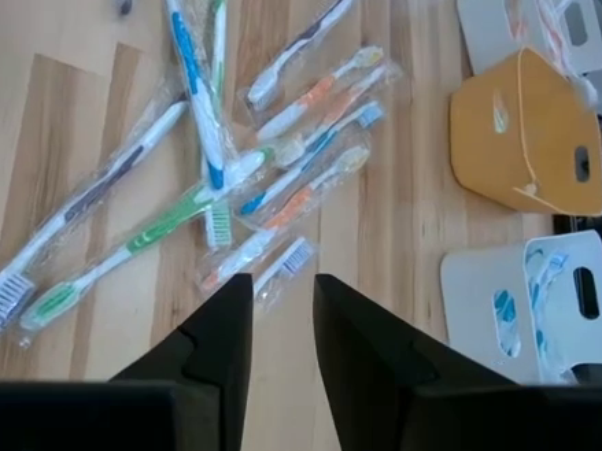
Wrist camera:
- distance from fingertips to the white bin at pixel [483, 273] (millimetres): 359
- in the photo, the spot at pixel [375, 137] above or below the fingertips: above
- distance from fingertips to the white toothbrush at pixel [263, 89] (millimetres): 234
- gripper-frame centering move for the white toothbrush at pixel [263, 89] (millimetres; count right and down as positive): (5, -28)
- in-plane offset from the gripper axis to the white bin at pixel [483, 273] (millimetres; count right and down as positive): (207, 134)
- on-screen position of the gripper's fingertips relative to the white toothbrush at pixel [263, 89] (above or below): below
